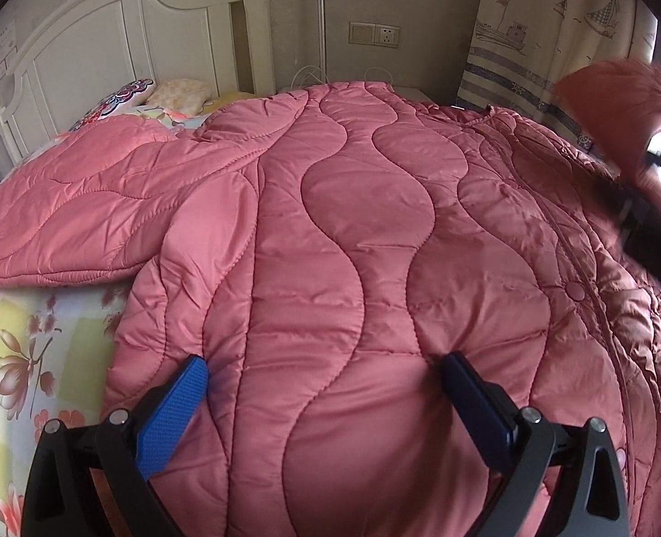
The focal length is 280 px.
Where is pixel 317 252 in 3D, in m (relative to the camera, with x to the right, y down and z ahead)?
(-0.006, -0.007, 0.126)

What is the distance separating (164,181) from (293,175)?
0.254ft

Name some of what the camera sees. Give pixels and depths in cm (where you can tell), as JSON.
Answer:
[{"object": "bed", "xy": [16, 357]}, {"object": "jacket", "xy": [349, 233], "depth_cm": 13.4}]

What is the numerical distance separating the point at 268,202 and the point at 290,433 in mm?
111

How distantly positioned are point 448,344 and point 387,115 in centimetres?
22.6

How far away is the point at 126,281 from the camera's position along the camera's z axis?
14.5 centimetres

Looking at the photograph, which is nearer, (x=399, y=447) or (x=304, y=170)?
(x=399, y=447)

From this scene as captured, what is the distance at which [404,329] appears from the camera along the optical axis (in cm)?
10.6

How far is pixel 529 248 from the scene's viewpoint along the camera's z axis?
0.132m

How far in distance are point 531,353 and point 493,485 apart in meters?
0.058

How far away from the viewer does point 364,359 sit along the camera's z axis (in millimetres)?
99

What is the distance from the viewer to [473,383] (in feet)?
0.256

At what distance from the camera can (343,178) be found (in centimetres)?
16.3

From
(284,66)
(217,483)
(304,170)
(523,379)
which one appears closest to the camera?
(217,483)

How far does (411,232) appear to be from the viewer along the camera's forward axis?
5.37 inches

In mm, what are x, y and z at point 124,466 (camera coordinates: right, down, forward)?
(-49, 46, 40)

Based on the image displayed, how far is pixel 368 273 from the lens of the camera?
0.121 metres

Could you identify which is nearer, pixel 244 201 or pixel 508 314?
pixel 508 314
